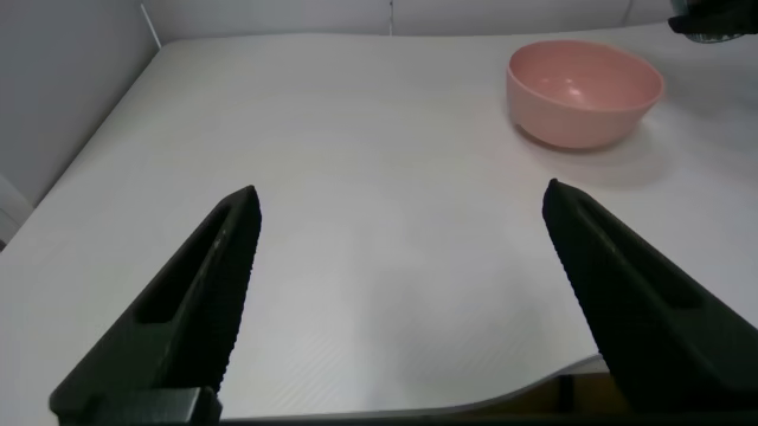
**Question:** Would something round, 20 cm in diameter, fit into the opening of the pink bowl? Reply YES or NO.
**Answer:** NO

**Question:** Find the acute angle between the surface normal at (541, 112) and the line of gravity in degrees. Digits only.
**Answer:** 69

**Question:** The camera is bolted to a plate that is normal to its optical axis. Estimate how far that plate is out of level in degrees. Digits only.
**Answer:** 43

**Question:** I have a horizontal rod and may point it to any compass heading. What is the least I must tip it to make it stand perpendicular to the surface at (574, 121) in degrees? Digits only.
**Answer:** 19

